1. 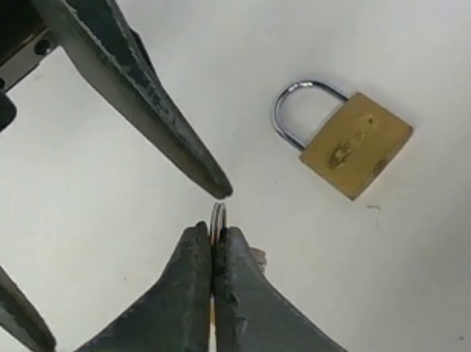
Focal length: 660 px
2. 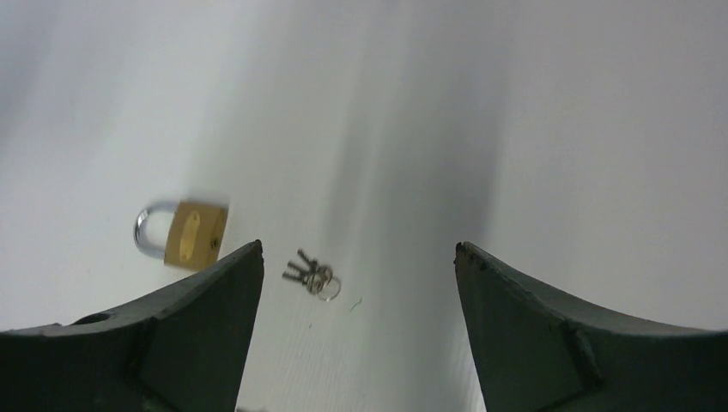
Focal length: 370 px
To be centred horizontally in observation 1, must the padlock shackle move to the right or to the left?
Left.
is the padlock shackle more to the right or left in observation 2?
Left.
